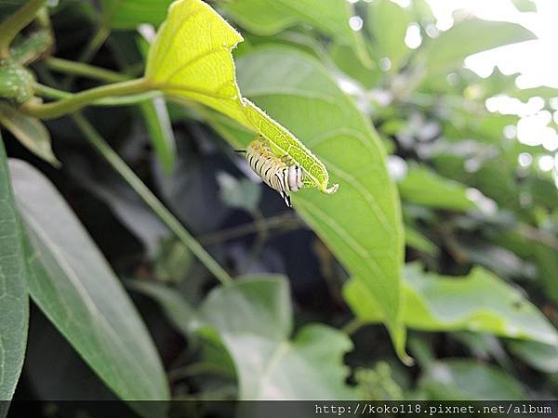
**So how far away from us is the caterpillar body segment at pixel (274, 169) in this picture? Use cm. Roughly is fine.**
21 centimetres

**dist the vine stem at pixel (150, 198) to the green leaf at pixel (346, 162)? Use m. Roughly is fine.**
0.09 metres

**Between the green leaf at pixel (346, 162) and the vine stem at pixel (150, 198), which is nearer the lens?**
the green leaf

